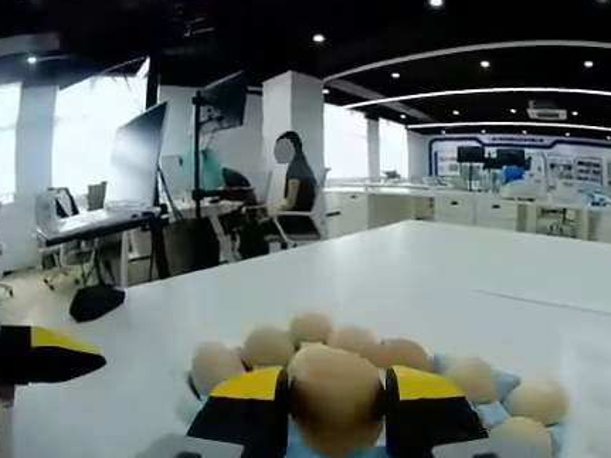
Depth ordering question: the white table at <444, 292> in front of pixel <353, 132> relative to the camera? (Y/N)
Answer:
Y.
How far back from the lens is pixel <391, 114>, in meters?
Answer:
5.576 m.
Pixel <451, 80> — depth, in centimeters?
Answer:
445.4 cm.
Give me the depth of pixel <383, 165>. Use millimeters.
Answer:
5647 mm.
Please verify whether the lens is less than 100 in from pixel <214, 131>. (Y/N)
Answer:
Y.
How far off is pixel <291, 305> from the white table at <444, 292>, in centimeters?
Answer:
23.0 cm.
